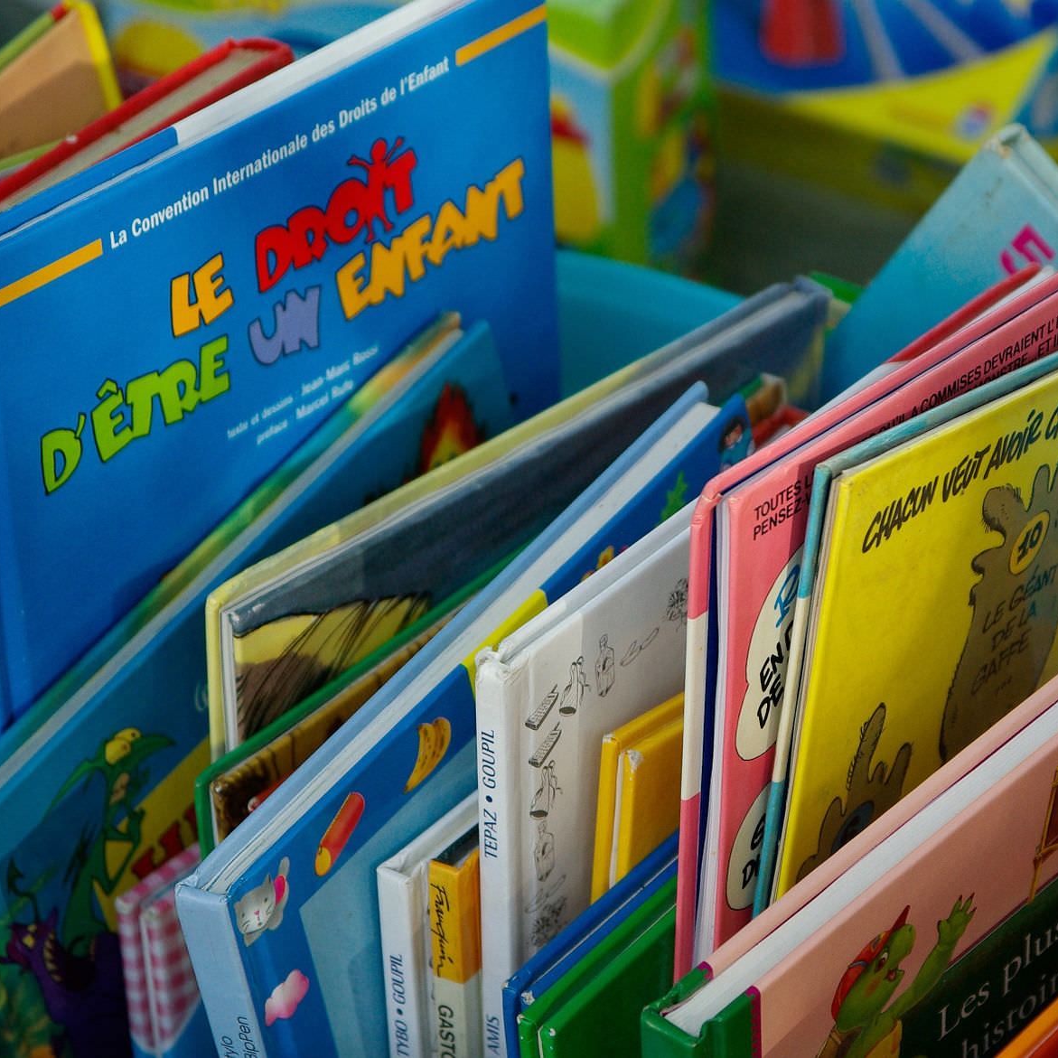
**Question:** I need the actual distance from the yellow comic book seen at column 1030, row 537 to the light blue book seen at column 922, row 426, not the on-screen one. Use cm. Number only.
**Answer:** 7.9

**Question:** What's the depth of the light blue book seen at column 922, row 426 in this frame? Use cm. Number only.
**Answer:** 71.9

